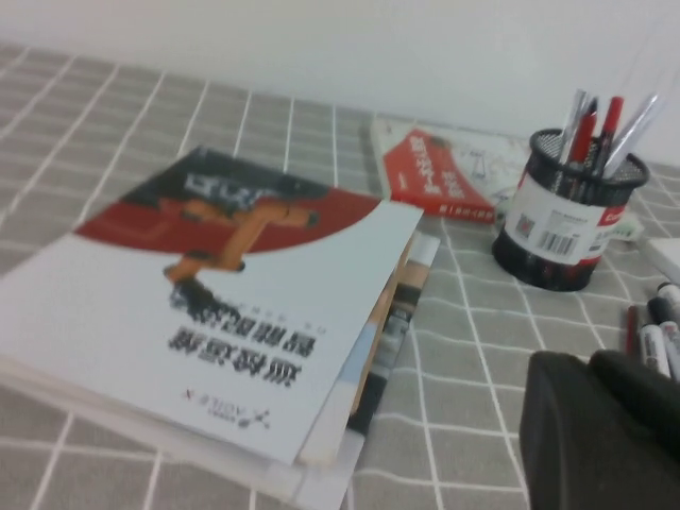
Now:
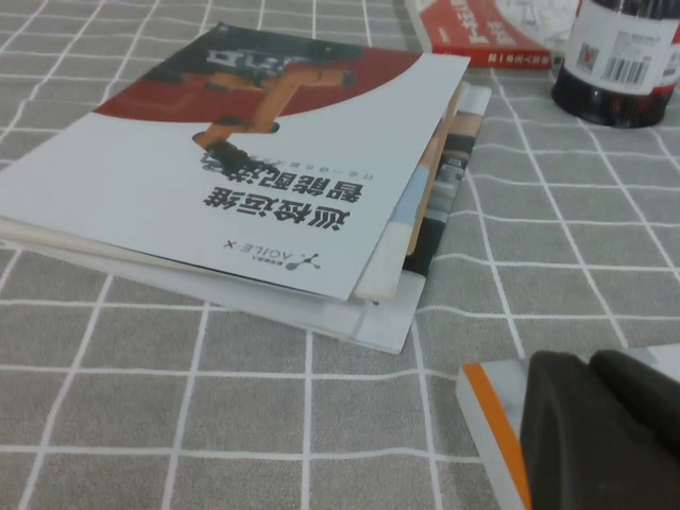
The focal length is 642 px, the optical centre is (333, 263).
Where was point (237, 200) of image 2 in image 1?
[199, 344]
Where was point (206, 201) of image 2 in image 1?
[170, 343]
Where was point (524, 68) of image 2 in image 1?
[470, 220]
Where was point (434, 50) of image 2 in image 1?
[392, 197]
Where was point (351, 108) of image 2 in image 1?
[312, 253]
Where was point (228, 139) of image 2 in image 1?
[197, 275]
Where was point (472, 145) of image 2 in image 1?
[418, 296]
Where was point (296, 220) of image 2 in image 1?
[252, 372]
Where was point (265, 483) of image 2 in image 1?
out of view
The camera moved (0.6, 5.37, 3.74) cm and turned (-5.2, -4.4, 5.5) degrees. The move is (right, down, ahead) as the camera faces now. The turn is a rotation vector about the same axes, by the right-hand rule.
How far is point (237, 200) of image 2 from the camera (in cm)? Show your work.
Match in image 1: (199, 344)
Lens distortion: small
Without the rotation = (199, 344) rotated by (5.2, 4.4, -5.5) degrees = (256, 295)
Shift in y = 295 - 200 = 95 px
Pixels from centre = 295 - 263 = 32 px
Depth = (focal length * move down - pixels from centre * move ahead) / shift = (642 * 5.37 - 32 * 3.74) / 95 = (3447.54 - 119.68) / 95 = 3327.86 / 95 = 35.0 cm
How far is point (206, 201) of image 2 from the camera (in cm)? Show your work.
Match in image 1: (170, 343)
Lens distortion: small
Without the rotation = (170, 343) rotated by (5.2, 4.4, -5.5) degrees = (228, 296)
Shift in y = 296 - 201 = 95 px
Pixels from centre = 296 - 263 = 33 px
Depth = (focal length * move down - pixels from centre * move ahead) / shift = (642 * 5.37 - 33 * 3.74) / 95 = (3447.54 - 123.42) / 95 = 3324.12 / 95 = 35.0 cm
